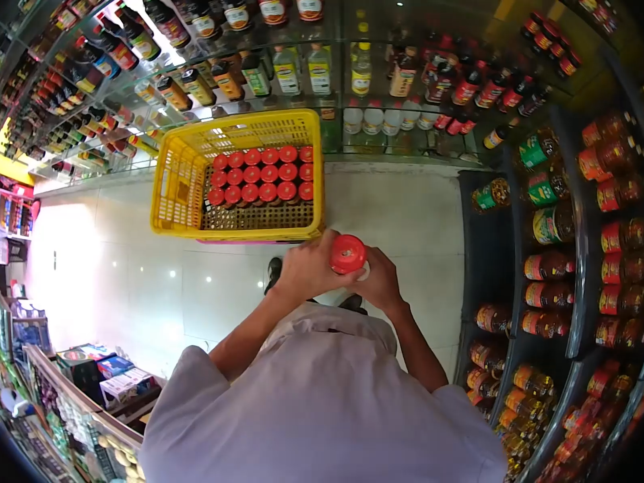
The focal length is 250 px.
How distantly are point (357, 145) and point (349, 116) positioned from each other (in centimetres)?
32.1

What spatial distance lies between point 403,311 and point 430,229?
1.090 m

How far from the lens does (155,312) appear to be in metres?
1.573

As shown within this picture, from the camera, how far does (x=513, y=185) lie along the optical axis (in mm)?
845

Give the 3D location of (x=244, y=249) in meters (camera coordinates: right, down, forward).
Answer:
(-0.488, 0.057, 1.508)

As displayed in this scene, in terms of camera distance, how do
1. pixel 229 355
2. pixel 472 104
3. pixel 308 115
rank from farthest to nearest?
pixel 472 104, pixel 308 115, pixel 229 355

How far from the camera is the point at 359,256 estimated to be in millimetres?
400

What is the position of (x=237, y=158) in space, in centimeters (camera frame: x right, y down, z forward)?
(-31.3, -30.2, 83.6)

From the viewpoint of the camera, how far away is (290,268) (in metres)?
0.395

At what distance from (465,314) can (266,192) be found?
1.255 metres

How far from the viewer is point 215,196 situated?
835mm

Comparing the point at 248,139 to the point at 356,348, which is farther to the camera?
the point at 248,139

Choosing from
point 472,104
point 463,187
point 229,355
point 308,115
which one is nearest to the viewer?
point 229,355

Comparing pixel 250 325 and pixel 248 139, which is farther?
pixel 248 139

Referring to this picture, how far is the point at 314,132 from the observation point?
2.110 ft

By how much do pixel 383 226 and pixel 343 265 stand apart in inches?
44.06

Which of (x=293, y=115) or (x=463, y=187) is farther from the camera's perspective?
(x=463, y=187)

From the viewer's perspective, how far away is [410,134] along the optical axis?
121.1 cm

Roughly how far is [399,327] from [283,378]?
24.5 cm

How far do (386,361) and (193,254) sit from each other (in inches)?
58.90

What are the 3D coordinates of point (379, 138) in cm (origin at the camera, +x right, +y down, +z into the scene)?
(29.8, -52.4, 116.9)

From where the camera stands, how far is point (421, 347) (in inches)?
16.32

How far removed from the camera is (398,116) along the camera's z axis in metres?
0.880
